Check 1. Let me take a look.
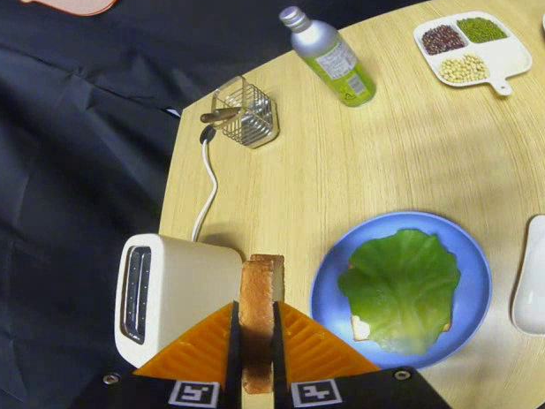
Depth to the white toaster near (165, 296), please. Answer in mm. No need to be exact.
about 319mm
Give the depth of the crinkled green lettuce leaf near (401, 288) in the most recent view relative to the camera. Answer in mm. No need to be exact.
about 274mm
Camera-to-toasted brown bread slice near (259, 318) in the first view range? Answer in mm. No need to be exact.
about 124mm
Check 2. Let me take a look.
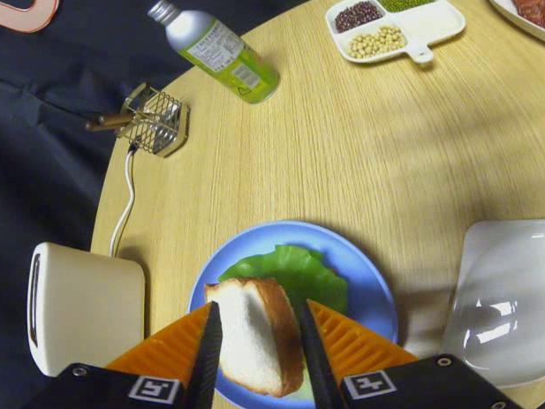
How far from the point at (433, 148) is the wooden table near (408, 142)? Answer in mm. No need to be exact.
about 24mm
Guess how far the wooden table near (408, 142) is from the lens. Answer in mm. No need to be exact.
about 228mm
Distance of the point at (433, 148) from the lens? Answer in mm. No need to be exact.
about 213mm
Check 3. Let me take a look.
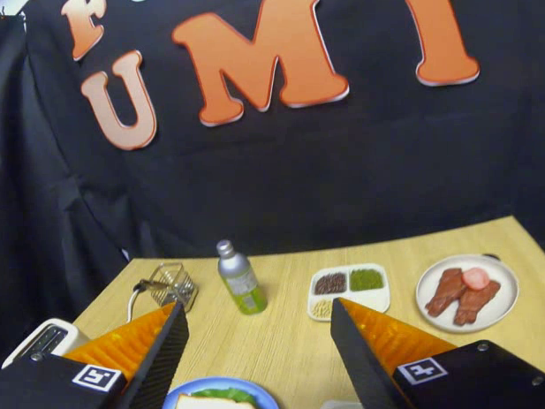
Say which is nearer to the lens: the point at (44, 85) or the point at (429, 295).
the point at (429, 295)
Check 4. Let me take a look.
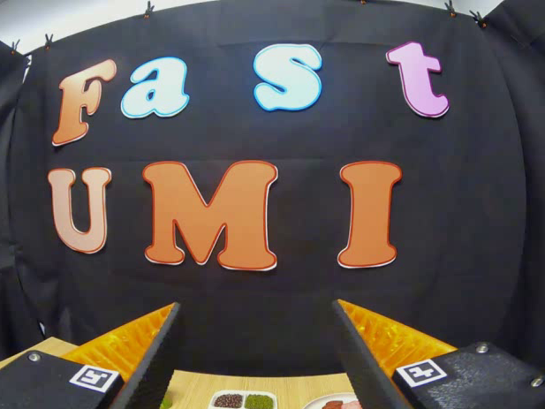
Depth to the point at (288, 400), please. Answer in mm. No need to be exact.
about 538mm
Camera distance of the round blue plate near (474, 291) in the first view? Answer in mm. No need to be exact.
about 231mm
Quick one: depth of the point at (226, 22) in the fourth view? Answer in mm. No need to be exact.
about 729mm
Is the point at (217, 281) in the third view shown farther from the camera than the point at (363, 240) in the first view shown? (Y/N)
Y
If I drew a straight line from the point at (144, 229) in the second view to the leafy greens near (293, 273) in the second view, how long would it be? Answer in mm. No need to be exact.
about 322mm
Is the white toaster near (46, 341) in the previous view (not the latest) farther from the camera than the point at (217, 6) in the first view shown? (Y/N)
N
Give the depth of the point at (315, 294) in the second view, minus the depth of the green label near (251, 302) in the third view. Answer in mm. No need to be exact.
-333mm
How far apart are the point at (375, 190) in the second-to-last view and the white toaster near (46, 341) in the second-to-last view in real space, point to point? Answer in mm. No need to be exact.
about 763mm
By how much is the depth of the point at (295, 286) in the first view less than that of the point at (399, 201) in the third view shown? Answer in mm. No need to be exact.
232mm
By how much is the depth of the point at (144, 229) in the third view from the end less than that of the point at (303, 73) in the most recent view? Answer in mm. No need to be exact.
234mm
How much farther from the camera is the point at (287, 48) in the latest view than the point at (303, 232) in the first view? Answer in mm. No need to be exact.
284mm
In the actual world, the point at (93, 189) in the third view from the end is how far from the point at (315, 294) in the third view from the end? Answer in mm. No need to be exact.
about 994mm
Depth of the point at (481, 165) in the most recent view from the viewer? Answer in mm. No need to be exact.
about 624mm
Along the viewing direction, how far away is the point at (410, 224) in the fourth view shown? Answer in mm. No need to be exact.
about 641mm
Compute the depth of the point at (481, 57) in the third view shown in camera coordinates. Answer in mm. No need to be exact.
about 389mm
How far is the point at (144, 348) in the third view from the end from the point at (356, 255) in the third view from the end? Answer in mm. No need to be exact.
about 157mm
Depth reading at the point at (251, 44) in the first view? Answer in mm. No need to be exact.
about 643mm
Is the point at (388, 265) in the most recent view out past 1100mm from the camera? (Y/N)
N
